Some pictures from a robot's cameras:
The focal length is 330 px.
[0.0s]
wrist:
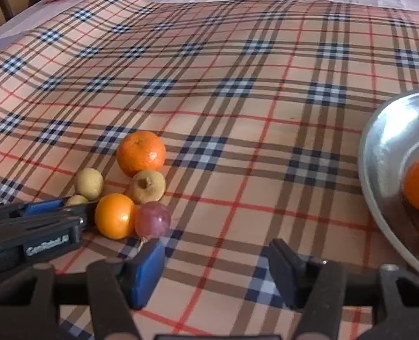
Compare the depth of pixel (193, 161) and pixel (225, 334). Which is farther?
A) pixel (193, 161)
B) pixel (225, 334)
A
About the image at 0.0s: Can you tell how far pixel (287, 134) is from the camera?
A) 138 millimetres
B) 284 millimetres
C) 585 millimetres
B
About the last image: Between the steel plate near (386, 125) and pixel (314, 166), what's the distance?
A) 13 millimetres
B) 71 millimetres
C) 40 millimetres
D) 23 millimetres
B
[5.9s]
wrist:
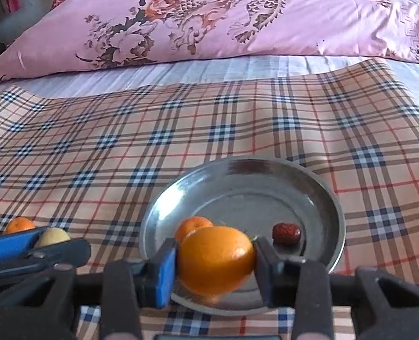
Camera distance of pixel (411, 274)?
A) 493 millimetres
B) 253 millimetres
B
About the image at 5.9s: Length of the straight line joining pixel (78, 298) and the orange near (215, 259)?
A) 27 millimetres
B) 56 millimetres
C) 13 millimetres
B
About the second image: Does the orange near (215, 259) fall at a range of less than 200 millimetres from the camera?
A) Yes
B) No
A
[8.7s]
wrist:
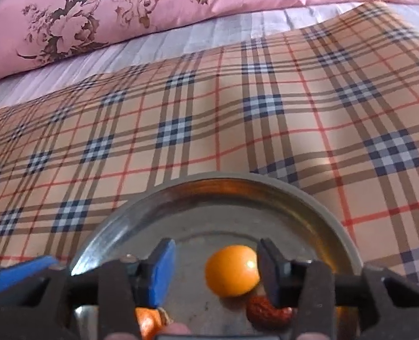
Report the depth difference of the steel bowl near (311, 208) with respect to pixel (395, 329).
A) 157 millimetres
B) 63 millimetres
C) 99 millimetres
A
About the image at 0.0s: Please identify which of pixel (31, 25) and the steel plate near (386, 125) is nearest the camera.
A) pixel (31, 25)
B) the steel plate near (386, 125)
B
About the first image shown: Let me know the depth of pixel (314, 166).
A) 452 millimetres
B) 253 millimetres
B
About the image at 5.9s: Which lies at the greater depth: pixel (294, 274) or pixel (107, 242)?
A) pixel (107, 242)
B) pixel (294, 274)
A
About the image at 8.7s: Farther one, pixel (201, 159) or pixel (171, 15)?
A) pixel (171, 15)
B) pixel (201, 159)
A
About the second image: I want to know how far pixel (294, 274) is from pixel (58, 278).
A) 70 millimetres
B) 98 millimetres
A
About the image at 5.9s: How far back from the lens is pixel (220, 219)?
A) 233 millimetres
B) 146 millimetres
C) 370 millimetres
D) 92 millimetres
C
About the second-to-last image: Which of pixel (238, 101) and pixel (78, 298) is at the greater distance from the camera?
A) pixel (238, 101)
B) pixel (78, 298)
A
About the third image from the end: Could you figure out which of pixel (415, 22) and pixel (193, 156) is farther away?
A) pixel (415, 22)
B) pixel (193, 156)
A
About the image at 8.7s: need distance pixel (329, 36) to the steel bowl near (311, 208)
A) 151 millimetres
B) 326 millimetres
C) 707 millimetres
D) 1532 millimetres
B
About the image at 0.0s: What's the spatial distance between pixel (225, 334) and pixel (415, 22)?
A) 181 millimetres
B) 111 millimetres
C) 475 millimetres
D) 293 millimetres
C
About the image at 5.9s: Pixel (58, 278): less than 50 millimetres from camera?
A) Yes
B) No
B
